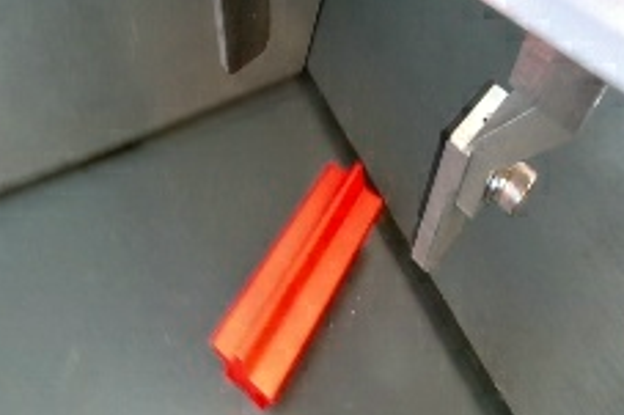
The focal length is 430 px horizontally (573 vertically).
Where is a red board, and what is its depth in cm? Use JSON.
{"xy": [262, 339], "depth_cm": 19.0}
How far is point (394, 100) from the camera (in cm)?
25.2
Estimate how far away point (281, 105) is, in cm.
29.2
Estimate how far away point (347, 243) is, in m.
0.22
